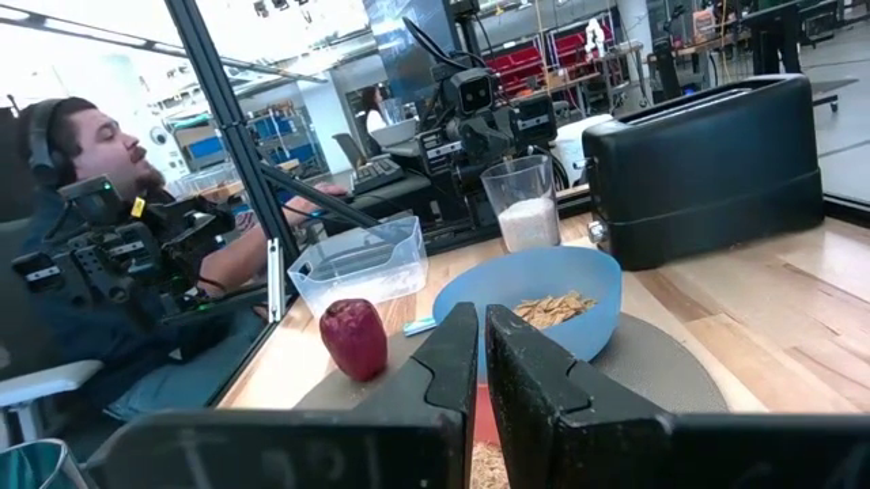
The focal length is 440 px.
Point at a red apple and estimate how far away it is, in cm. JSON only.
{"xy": [351, 326], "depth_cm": 42.9}
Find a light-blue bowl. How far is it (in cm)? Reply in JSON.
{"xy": [541, 272], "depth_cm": 46.9}
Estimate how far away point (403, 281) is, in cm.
64.5
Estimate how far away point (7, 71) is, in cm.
330.5
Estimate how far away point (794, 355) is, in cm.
31.9
